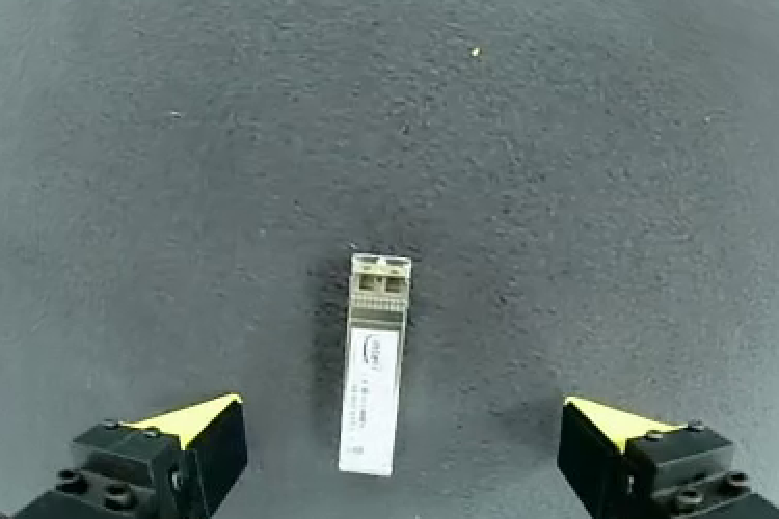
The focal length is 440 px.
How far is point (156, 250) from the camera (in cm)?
10.9
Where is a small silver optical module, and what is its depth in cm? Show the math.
Position in the image: (383, 277)
Edge pixels: (346, 362), (400, 367)
Size in pixels = √((400 − 346)² + (367 − 362)²) = 54 px
True size ≈ 1.3 cm
Distance = focal length × true size ÷ size in pixels = 440 × 1.3 ÷ 54 = 10.6 cm
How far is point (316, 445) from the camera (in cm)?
10.6
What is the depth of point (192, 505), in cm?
7.0
